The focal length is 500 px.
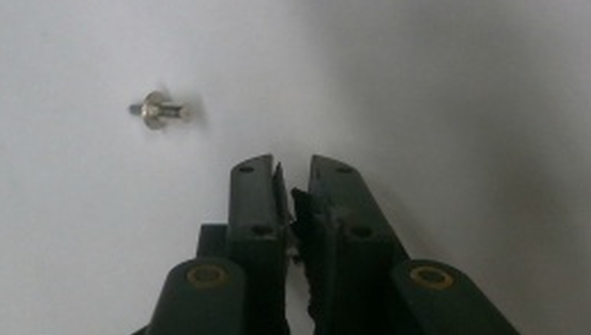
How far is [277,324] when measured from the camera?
0.256ft

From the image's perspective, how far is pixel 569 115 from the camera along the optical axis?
130mm

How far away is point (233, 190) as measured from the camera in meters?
0.090

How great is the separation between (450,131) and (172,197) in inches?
2.82

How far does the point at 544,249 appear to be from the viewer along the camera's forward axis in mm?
129

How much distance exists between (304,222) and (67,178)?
0.212ft

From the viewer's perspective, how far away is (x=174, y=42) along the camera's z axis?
124 mm

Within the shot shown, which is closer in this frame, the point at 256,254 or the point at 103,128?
the point at 256,254

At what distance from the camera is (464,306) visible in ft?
0.221

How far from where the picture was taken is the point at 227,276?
71 mm

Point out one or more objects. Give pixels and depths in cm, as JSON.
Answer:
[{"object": "small silver screw", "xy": [158, 110], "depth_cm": 12.1}]

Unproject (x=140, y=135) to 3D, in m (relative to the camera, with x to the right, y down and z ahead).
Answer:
(-0.040, -0.008, 0.123)

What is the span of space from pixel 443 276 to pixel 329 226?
1.8 cm

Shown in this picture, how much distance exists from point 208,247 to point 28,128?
0.069 meters

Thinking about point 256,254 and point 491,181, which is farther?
point 491,181

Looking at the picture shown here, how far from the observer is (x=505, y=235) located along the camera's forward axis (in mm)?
129

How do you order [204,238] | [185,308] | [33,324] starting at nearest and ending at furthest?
[185,308] < [204,238] < [33,324]

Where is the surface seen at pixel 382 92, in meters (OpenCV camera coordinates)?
(0.021, -0.019, 0.127)
